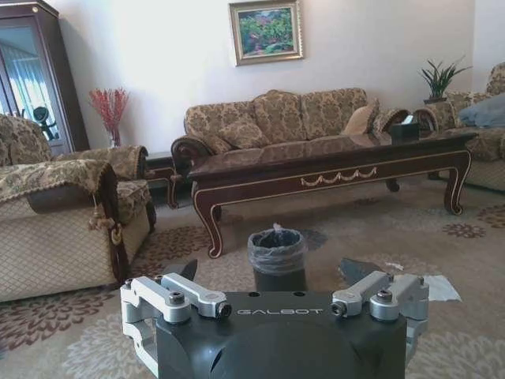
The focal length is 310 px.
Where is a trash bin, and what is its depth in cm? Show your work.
Pixel: (278, 249)
Edges: (248, 258), (304, 258)
Size in the image = 304 - 248 = 56 px
Actual size ~ 21.7 cm
Distance from the camera = focal length * actual size / size in the image = 310 * 21.7 / 56 = 120.1 cm
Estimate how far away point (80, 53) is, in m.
3.324
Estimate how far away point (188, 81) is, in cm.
352.3
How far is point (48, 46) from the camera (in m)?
2.934
